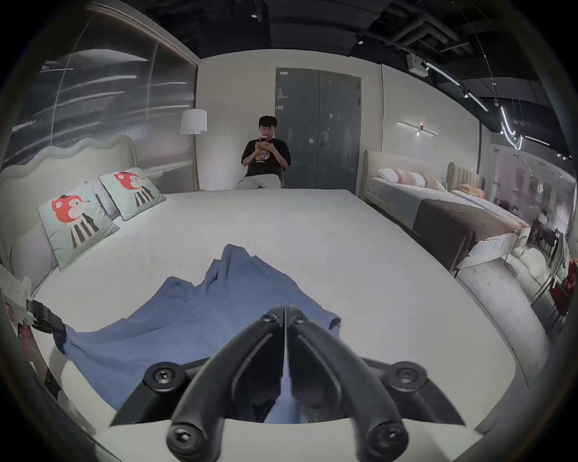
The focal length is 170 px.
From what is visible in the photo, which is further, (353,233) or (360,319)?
(353,233)

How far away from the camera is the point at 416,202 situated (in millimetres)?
1486

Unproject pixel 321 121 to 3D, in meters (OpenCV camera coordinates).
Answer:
(0.534, -1.803, 2.400)

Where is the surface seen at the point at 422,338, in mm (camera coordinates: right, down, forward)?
(254, 203, 218)

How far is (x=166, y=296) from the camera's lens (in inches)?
12.02

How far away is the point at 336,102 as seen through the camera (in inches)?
88.33

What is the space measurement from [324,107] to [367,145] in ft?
3.239

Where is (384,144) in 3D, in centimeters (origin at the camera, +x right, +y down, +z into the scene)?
(172.6, -158.9, 252.3)

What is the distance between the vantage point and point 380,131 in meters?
2.426

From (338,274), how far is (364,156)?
2863 millimetres

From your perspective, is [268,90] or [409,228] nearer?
[409,228]

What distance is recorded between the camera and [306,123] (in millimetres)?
2408

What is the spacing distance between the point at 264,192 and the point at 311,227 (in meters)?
0.646

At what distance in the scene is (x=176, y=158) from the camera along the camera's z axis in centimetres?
195.7

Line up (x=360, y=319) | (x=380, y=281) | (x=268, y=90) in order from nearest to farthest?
(x=360, y=319) → (x=380, y=281) → (x=268, y=90)

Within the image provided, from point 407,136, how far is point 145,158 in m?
4.097

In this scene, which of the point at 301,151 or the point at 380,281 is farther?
the point at 301,151

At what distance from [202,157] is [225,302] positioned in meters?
2.934

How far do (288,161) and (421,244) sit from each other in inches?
65.72

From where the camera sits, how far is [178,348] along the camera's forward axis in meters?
0.207

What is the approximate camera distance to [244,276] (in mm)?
385

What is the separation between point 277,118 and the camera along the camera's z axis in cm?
235.8

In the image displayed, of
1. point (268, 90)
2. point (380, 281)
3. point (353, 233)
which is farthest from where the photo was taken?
point (268, 90)
